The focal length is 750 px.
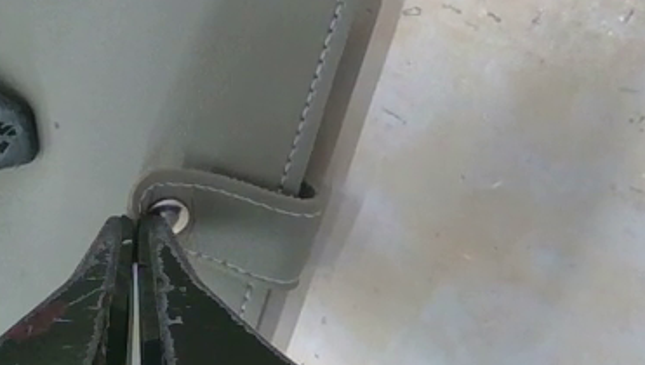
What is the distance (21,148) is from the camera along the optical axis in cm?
14.8

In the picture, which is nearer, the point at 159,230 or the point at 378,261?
the point at 159,230

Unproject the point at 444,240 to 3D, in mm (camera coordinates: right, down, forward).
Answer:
(22, 11, 151)

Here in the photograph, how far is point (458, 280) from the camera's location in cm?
15.1

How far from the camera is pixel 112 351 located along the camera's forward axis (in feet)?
0.276

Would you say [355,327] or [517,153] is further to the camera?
[355,327]

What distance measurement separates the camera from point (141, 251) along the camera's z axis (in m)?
0.124

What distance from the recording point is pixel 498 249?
0.482ft

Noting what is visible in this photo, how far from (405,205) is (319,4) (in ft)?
0.140

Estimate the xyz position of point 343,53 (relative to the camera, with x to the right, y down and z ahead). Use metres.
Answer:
(0.004, -0.026, 0.151)

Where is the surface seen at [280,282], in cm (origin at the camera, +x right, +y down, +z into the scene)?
(-0.9, 2.0, 15.5)

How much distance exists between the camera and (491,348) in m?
0.151

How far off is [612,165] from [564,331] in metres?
0.031

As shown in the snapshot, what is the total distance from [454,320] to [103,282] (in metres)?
0.075

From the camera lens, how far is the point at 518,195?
0.470ft

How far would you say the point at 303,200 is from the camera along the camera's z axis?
15.0 cm

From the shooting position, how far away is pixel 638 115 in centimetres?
13.3

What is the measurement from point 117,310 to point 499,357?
8.2 centimetres

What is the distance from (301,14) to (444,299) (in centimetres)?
6.1

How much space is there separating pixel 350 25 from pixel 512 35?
0.090ft
